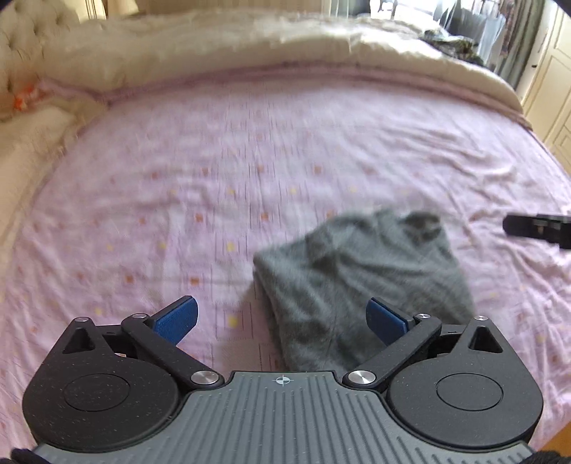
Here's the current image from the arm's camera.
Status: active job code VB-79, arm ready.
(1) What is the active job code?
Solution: The active job code is VB-79.
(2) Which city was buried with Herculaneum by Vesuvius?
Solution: Pompeii was buried along with Herculaneum in AD 79.
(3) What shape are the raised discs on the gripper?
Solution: The raised discs are round.
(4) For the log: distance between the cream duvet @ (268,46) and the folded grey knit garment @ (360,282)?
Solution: Roughly 58.7 centimeters.
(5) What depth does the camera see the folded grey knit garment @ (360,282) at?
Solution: Roughly 25.4 centimeters.
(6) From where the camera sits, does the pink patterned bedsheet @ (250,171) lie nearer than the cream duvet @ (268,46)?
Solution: Yes.
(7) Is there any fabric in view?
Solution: Yes, there is.
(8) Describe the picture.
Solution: A black two-fingered gripper is over a grey cloth lying on a pale pink patterned sheet, with puffy cream bedding along the far edge.
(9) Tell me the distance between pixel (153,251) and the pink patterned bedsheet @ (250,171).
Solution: Roughly 16.7 centimeters.
